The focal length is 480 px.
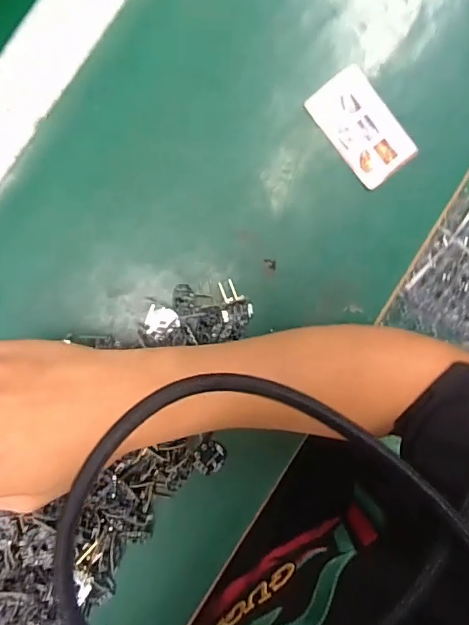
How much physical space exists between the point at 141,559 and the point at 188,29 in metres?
0.463

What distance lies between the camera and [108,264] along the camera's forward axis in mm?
365

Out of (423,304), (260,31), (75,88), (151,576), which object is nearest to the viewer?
(75,88)

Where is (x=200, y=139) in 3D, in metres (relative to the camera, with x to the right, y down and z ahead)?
(-0.028, -0.139, 0.387)

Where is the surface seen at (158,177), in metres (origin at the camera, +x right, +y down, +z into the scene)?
(-0.060, -0.106, 0.379)

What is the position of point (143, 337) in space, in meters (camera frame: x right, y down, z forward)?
(-0.066, 0.018, 0.350)

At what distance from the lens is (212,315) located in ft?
1.194

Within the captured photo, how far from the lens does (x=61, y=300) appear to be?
36.0cm

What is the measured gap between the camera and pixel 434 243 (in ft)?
3.347

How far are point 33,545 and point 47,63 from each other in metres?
0.340

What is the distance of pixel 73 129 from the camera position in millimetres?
358

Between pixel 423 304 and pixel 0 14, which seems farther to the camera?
pixel 423 304

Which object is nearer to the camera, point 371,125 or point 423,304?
point 371,125

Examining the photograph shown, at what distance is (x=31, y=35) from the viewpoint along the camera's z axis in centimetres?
35.1

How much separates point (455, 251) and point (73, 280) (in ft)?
3.050

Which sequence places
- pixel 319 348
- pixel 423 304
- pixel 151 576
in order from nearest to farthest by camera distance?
pixel 319 348
pixel 151 576
pixel 423 304

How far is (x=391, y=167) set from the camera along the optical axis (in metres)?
0.380

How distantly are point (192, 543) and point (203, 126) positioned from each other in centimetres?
38.7

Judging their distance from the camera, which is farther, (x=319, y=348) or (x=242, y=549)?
(x=242, y=549)

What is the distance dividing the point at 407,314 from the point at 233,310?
29.15 inches

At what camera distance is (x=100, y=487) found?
1.085 feet

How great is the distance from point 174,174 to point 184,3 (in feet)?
0.436

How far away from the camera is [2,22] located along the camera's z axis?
40.1cm
